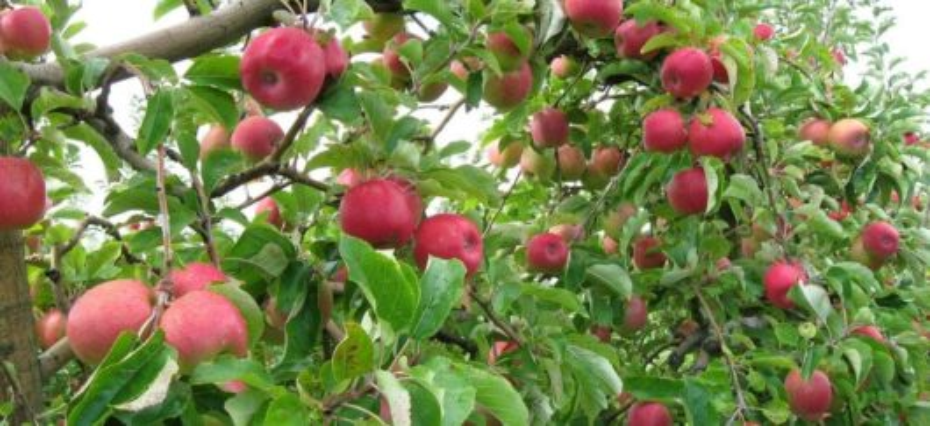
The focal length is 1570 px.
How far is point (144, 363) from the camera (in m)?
1.17
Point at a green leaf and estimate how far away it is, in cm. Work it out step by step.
Location: (381, 283)
Edges: (343, 235), (411, 321)
Size in pixels = √((411 − 343)² + (321 − 235)²) = 110 px
Real size ≈ 8.7 cm
Distance = focal length × real size ÷ size in pixels = 1570 × 8.7 ÷ 110 = 124.2 cm
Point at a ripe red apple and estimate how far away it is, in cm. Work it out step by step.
Location: (283, 69)
Edges: (239, 67), (325, 69)
Size in pixels = √((325 − 239)² + (69 − 67)²) = 86 px
Real size ≈ 8.3 cm
Distance = focal length × real size ÷ size in pixels = 1570 × 8.3 ÷ 86 = 151.5 cm
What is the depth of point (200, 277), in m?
1.32
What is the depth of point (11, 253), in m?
1.55
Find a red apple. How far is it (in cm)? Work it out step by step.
Location: (107, 316)
Edges: (72, 347), (144, 284)
Size in pixels = √((144 − 72)² + (347 − 284)²) = 96 px
Real size ≈ 7.7 cm
Distance = focal length × real size ÷ size in pixels = 1570 × 7.7 ÷ 96 = 125.9 cm
